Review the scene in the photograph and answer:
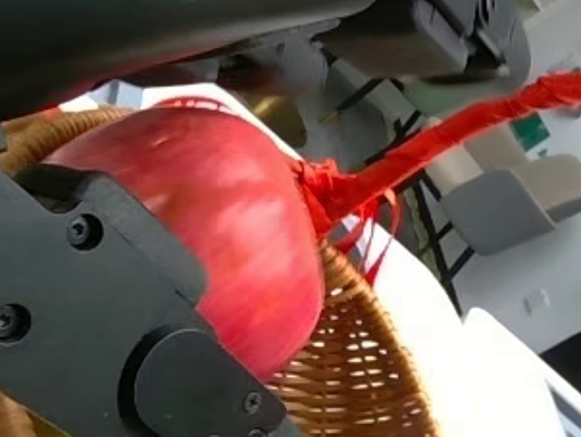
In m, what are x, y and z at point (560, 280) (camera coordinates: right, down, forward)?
(1.092, 0.250, 2.986)

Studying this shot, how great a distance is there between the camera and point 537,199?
9.258ft

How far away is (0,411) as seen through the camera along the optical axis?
140 millimetres

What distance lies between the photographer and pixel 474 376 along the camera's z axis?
579mm

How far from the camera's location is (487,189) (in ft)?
9.107

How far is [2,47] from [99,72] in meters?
0.011

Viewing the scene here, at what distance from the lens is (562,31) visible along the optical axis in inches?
141.21

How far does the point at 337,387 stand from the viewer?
297mm

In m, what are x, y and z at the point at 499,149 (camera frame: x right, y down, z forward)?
(0.908, -0.301, 3.237)

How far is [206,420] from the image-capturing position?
0.382 ft

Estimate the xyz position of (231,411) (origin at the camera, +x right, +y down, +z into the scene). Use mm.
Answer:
(-9, 30, 120)

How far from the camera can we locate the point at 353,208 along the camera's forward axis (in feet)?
0.851

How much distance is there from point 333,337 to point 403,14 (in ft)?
0.609

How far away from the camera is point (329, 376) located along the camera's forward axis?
0.298 metres

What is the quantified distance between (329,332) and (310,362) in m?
0.014
